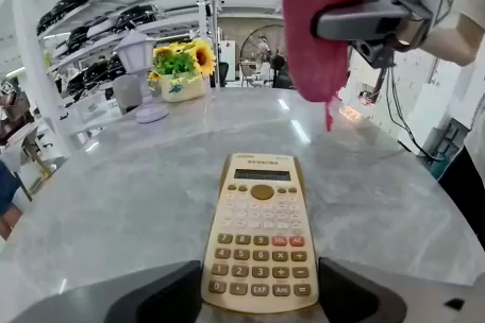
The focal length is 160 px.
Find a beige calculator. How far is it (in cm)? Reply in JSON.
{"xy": [260, 258], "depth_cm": 9.8}
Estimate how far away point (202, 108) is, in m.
0.352
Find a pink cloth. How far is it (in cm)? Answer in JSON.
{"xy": [319, 67], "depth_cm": 14.1}
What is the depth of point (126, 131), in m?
0.275
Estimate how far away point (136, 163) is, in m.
0.196
